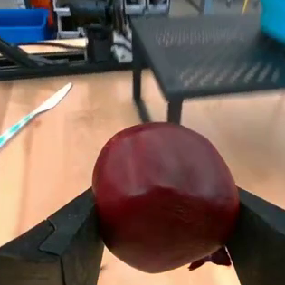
how far away is the dark red round fruit at x=165, y=197 from the camera in this shot
Reply in plain English.
From the viewpoint of this photo, the dark red round fruit at x=165, y=197 is 3.1 inches away.
how far away is the surface at x=231, y=107 from the camera in this shot
Reply in plain English.
From the viewpoint of this photo, the surface at x=231, y=107 is 20.1 inches away.
how far away is the surface at x=189, y=179 from the camera in this shot
Reply in plain English.
From the viewpoint of this photo, the surface at x=189, y=179 is 3.2 inches away.
how far away is the surface at x=19, y=220 from the camera in this shot
Reply in plain English.
From the viewpoint of this photo, the surface at x=19, y=220 is 12.7 inches away.
how far away is the surface at x=143, y=105 from the camera in this shot
Reply in plain English.
From the viewpoint of this photo, the surface at x=143, y=105 is 19.6 inches away.
how far away is the surface at x=201, y=15 from the camera in this shot
Reply in plain English.
From the viewpoint of this photo, the surface at x=201, y=15 is 17.7 inches away.
